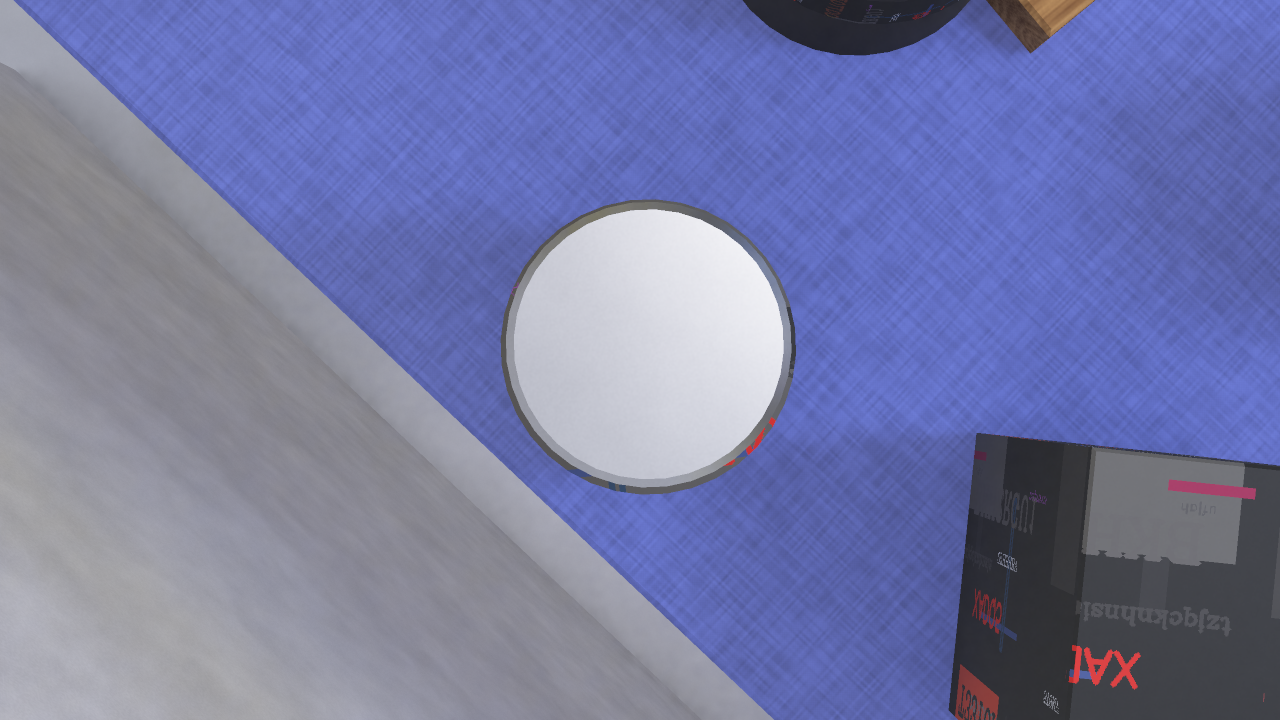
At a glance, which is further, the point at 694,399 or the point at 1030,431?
the point at 1030,431

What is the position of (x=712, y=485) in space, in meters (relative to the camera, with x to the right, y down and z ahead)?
(0.022, 0.038, 0.459)

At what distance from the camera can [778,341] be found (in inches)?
13.80

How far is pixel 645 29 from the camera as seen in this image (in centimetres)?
46.2

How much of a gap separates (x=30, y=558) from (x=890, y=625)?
0.252 meters

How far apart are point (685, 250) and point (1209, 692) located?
15.3cm

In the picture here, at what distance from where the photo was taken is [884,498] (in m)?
0.459

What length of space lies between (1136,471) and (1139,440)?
12.6 centimetres

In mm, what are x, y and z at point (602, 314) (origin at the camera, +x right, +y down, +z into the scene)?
(-9, -10, 351)

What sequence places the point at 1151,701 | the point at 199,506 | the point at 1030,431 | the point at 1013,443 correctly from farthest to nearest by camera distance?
1. the point at 199,506
2. the point at 1030,431
3. the point at 1013,443
4. the point at 1151,701

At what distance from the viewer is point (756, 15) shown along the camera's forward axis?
462mm

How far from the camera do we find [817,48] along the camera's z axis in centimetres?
46.0

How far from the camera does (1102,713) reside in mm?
339

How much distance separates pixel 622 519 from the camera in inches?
18.08

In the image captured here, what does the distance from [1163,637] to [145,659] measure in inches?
11.08

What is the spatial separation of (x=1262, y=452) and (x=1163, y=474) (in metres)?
0.139

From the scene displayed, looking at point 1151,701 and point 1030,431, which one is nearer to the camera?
point 1151,701

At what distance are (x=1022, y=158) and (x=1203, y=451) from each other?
104 mm

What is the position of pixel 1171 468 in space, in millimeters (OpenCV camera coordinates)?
(119, 24, 340)

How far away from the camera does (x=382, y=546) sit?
0.816m

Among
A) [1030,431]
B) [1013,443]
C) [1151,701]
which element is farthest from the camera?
[1030,431]

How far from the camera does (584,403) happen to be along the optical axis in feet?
1.149

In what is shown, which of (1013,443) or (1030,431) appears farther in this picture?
(1030,431)
